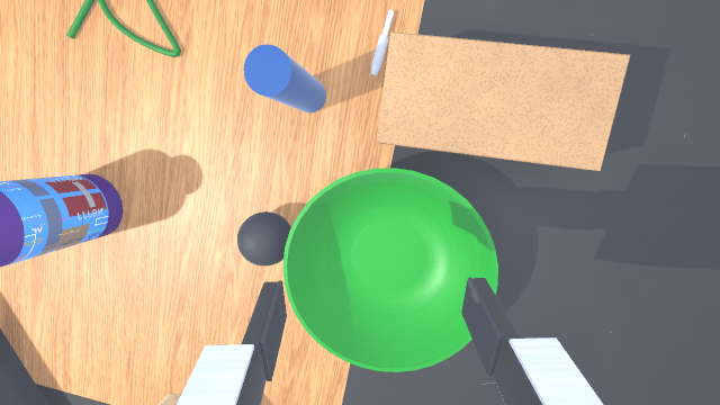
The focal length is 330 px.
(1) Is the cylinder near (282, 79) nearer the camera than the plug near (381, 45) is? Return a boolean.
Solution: true
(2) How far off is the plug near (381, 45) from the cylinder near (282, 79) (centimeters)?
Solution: 9.9 centimeters
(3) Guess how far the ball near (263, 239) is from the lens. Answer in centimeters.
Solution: 23.7 centimeters
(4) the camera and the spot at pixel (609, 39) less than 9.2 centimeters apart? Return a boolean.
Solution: false
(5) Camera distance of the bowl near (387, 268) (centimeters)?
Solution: 26.9 centimeters
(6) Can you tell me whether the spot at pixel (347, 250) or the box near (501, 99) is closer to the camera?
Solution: the box near (501, 99)
